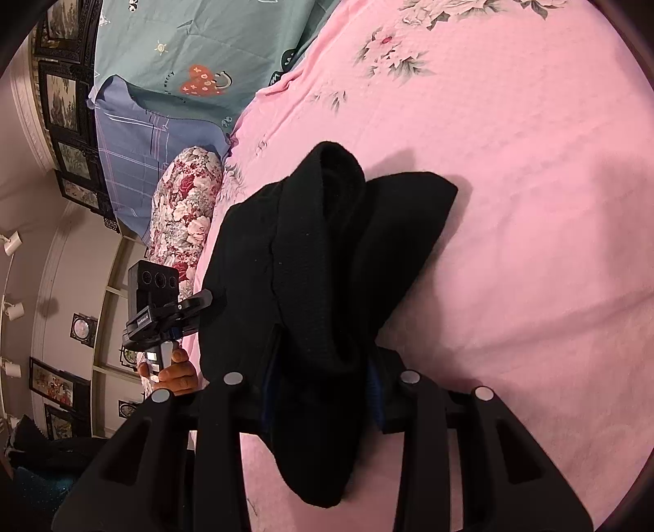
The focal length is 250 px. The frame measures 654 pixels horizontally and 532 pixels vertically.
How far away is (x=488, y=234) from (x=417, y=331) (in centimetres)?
6.7

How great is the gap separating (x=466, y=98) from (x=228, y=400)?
237 millimetres

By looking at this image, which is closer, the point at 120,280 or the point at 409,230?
the point at 409,230

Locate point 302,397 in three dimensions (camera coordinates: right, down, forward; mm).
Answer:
(-11, 65, 112)

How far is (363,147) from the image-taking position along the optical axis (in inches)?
9.02

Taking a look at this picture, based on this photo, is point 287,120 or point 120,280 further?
point 120,280

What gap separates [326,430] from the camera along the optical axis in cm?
11.3

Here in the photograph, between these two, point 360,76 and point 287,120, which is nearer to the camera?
point 360,76

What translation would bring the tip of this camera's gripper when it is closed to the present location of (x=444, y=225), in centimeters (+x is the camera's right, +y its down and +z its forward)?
(6.8, -6.0, 0.4)

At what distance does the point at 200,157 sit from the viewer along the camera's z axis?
0.703 m

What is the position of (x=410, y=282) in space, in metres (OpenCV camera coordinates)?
(0.050, 0.009, 0.139)

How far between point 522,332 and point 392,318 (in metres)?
0.081

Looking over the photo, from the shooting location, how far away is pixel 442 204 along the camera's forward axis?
130 millimetres

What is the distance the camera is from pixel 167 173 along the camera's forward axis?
727 millimetres

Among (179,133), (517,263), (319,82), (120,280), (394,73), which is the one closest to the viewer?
(517,263)

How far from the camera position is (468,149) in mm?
137

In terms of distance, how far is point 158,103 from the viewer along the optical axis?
0.561 meters

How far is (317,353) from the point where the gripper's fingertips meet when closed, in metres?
0.023

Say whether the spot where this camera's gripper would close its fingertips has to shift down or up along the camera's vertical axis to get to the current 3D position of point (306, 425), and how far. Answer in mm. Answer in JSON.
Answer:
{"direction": "down", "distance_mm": 47}

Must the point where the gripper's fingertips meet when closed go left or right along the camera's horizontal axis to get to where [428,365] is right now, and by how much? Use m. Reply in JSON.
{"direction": "right", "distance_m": 0.055}

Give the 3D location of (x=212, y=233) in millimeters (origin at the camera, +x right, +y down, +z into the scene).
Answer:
(-313, -93, 658)

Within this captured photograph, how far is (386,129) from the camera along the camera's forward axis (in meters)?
0.209

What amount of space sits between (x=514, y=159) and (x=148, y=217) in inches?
68.98

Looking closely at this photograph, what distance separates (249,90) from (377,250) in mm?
724

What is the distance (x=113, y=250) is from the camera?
1884 millimetres

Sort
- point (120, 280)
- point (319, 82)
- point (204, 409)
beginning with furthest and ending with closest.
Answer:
1. point (120, 280)
2. point (319, 82)
3. point (204, 409)

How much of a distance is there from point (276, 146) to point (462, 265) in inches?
16.14
